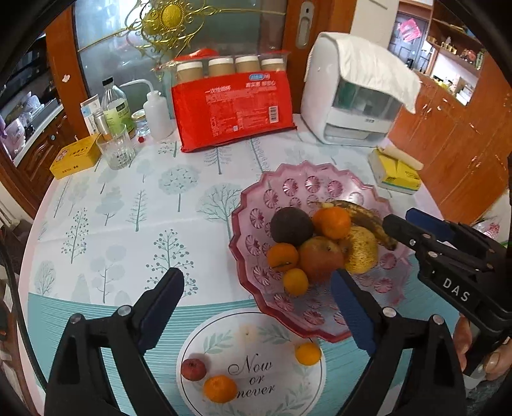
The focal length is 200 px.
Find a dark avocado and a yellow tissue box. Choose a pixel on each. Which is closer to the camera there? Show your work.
Dark avocado: pixel (290, 224), depth ≈ 25.8 cm
Yellow tissue box: pixel (392, 173), depth ≈ 37.0 cm
Comparison: 25.8 < 37.0
Answer: dark avocado
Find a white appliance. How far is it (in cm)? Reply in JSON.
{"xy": [370, 77], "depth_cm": 28.2}
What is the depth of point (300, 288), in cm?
23.0
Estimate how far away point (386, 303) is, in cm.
20.2
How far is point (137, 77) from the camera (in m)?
0.390
